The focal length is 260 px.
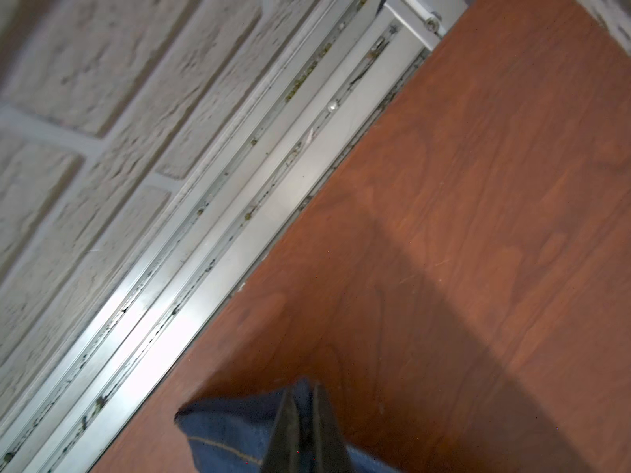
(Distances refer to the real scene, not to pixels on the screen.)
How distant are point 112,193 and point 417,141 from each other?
19.6cm

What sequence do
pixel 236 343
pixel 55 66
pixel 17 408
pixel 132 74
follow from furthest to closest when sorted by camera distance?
pixel 17 408 → pixel 236 343 → pixel 132 74 → pixel 55 66

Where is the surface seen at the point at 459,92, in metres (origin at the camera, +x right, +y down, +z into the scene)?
(0.098, -0.092, 0.186)

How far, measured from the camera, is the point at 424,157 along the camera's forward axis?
0.187 metres

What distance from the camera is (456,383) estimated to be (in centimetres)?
19.2

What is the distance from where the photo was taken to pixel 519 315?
0.192 metres

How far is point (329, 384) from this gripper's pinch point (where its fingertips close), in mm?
108

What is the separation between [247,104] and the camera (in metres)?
0.211

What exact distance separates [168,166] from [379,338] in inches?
7.32

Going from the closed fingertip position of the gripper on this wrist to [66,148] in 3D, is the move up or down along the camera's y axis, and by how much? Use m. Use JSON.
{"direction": "up", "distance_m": 0.089}

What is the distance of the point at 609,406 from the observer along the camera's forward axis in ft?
0.647

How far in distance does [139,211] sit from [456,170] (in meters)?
0.227

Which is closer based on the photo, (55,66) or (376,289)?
(55,66)

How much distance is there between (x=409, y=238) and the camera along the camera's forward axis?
188 millimetres

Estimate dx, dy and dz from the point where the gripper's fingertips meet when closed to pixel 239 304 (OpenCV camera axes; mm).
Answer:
(-50, -8, 93)

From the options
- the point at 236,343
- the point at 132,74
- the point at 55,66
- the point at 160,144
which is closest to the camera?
the point at 55,66

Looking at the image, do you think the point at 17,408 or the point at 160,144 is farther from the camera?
the point at 17,408

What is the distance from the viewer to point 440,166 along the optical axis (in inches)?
7.37

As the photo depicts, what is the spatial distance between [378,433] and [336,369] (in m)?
0.054

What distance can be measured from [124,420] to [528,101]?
14.45 inches

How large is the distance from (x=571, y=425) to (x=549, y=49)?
0.818 feet

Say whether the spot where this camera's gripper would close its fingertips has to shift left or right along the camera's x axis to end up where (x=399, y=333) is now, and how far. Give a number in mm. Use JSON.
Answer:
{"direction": "right", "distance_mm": 63}

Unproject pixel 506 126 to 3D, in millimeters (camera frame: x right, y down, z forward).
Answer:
(131, -70, 188)

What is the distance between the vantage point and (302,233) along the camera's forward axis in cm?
18.5

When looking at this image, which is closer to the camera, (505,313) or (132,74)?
(132,74)

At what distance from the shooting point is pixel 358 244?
187 millimetres

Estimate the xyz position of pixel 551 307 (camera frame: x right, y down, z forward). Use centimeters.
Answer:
(16.8, 4.8, 19.3)
